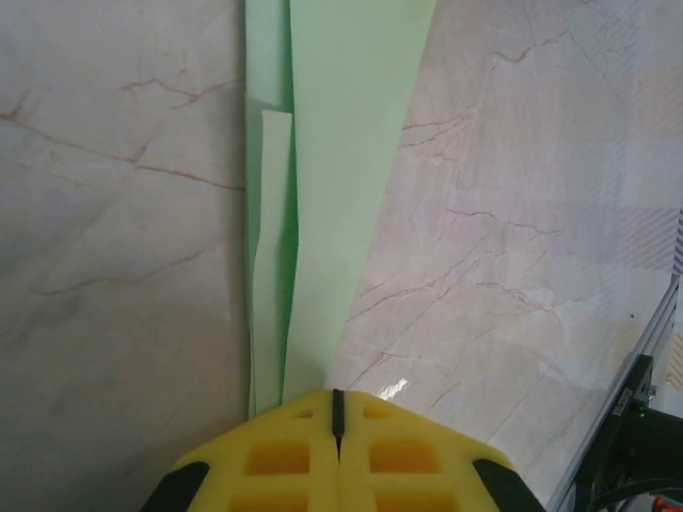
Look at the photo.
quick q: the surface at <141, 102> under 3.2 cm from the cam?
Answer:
no
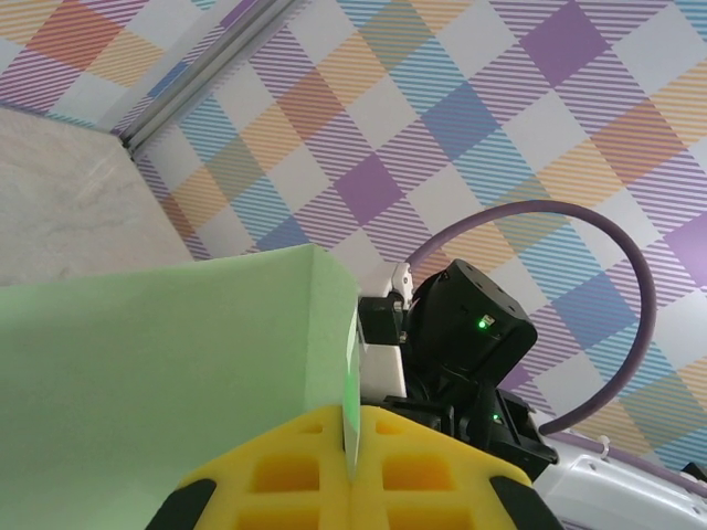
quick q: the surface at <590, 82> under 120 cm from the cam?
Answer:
yes
